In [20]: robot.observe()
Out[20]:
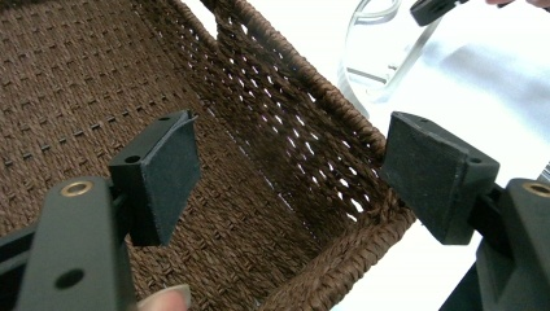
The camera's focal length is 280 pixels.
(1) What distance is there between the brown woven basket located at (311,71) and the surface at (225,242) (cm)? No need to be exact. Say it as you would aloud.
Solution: thirteen centimetres
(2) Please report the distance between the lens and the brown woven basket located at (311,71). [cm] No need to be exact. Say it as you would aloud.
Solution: thirteen centimetres
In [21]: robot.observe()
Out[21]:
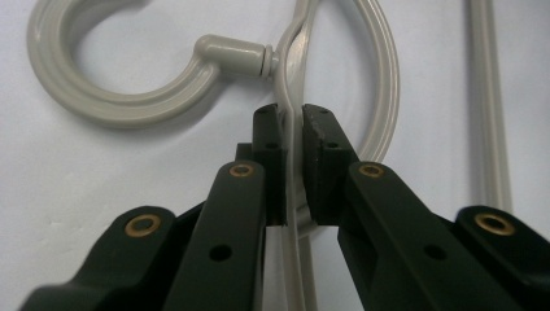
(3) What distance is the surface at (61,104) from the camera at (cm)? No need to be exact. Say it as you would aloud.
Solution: ten centimetres
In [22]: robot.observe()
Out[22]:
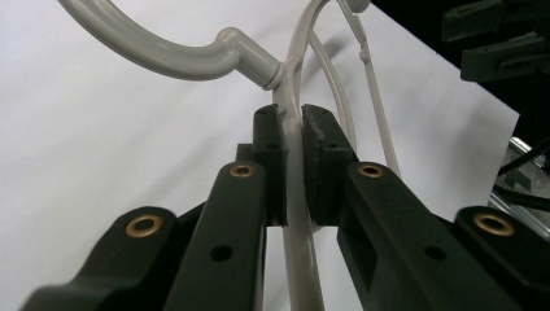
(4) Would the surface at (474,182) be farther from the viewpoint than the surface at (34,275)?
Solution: yes
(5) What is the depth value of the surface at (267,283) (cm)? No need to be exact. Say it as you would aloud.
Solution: nineteen centimetres
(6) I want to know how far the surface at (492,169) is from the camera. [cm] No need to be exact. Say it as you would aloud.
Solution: thirty centimetres
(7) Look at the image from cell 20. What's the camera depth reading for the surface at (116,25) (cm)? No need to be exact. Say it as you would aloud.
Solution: twenty-eight centimetres
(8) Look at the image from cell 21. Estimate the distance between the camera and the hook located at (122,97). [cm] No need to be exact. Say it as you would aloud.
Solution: ten centimetres
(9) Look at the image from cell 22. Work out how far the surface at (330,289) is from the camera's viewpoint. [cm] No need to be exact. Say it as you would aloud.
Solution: twenty centimetres
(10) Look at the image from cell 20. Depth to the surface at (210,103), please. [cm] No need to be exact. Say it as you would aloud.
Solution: twenty-five centimetres
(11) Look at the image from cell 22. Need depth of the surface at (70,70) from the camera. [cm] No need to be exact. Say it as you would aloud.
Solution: twenty-two centimetres
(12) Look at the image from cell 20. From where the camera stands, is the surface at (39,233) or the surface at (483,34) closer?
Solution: the surface at (39,233)
